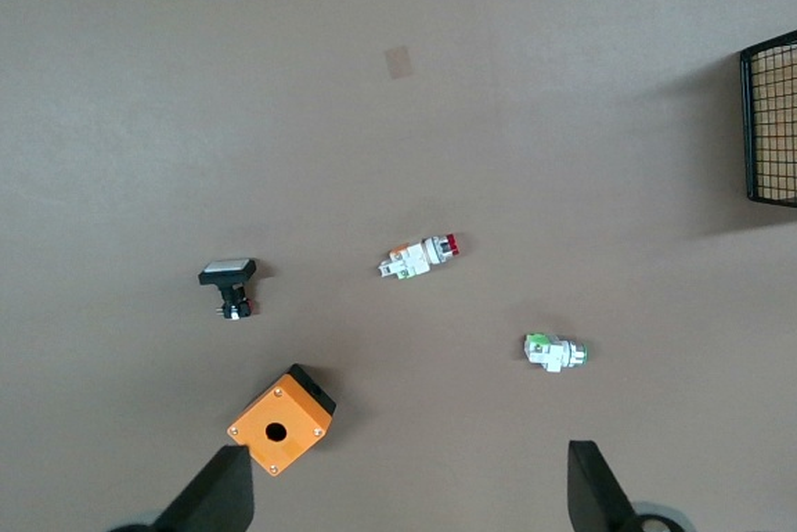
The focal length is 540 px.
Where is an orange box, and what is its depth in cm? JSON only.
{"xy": [281, 426], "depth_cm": 56.3}
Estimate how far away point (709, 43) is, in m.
0.543
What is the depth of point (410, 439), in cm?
62.7
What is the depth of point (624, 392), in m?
0.618
